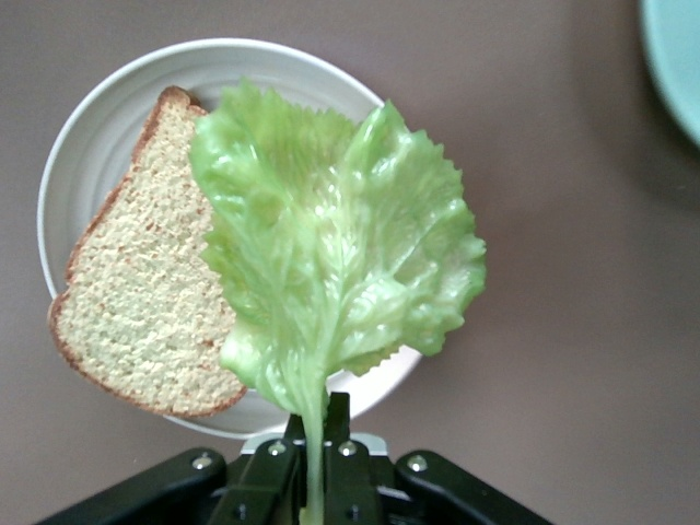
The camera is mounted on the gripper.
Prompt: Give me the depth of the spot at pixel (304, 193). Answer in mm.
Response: Somewhere near 125 millimeters.

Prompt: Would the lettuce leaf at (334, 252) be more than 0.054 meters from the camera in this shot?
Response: Yes

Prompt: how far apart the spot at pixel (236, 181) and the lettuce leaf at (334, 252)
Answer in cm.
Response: Approximately 3.4 centimeters.

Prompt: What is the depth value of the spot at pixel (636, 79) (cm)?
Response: 19.2 centimeters or so.

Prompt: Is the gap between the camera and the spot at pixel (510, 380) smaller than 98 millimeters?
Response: No

